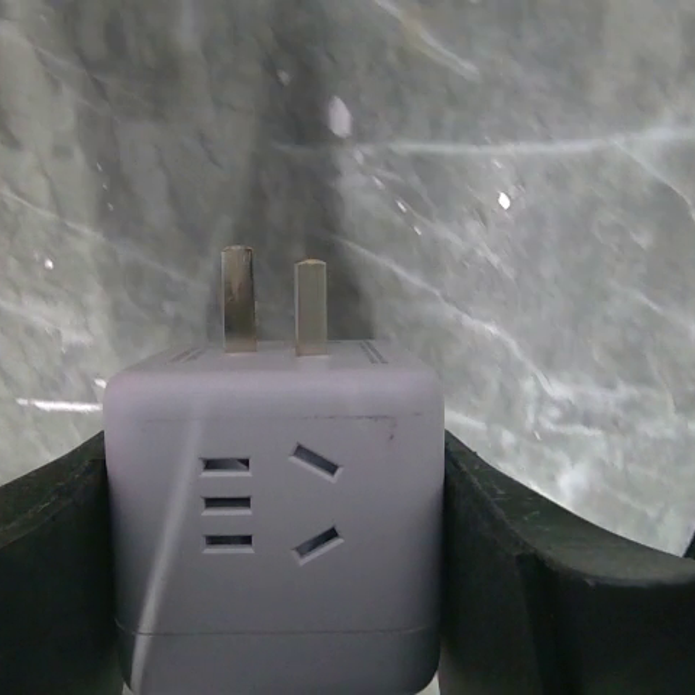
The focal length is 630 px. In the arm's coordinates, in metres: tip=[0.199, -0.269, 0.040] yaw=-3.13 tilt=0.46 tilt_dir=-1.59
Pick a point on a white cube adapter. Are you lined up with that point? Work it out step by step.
White cube adapter: pixel (277, 437)
Spot straight below the gripper: (289, 424)
Gap right in the image: about -0.001 m
Gap up in the image: about 0.025 m, ignoring height (the point only appears below the landing spot because of the viewpoint)
Image right, in the arm's axes = (cos(yaw), sin(yaw)) = (cos(-3.13), sin(-3.13)) = (-1.000, -0.012)
Image up, in the arm's axes = (-sin(yaw), cos(yaw)) = (0.012, -1.000)
Move = gap right * image right + gap up * image up = -0.001 * (-1.000, -0.012) + 0.025 * (0.012, -1.000) = (0.001, -0.025) m
Target = tip + move = (0.199, -0.269) + (0.001, -0.025) = (0.200, -0.294) m
Distance to move = sqrt(0.001^2 + (-0.025)^2) = 0.025 m
Lined up (within 0.02 m)? 0.025 >= 0.02, so no
